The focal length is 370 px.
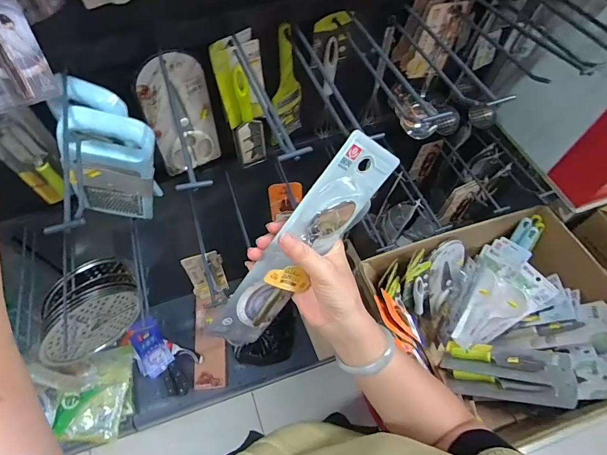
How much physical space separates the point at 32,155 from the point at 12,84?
0.34 meters

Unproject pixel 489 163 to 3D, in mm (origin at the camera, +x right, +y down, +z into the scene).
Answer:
(436, -151, 909)

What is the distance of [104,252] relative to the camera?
58.27 inches

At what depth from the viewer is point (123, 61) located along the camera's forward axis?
1.882 ft

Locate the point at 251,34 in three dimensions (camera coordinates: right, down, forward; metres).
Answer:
(-0.087, -0.320, 0.611)

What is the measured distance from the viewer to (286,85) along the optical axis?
2.320 ft

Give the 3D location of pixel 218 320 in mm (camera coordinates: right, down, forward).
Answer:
(-89, 97, 379)

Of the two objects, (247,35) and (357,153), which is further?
(247,35)

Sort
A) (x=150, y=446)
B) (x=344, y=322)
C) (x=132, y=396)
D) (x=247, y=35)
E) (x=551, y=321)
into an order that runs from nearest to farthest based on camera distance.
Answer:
(x=344, y=322) < (x=247, y=35) < (x=551, y=321) < (x=132, y=396) < (x=150, y=446)

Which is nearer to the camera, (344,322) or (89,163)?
(344,322)

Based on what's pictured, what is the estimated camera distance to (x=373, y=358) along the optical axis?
15.18 inches

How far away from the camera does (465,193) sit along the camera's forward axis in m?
0.84

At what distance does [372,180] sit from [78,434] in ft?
4.20

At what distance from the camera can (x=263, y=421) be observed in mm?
1299

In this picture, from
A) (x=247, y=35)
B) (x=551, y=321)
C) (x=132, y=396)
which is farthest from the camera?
(x=132, y=396)

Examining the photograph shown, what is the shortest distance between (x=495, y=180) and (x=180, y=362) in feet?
3.55

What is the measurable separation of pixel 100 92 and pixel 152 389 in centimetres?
103.4

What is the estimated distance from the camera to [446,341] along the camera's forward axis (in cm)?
99.5

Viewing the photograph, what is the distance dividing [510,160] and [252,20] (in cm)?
62.8

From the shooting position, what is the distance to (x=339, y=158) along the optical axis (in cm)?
31.2

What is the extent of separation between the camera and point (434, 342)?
99.2 cm

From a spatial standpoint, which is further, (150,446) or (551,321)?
(150,446)

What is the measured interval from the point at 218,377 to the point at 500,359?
82.7cm
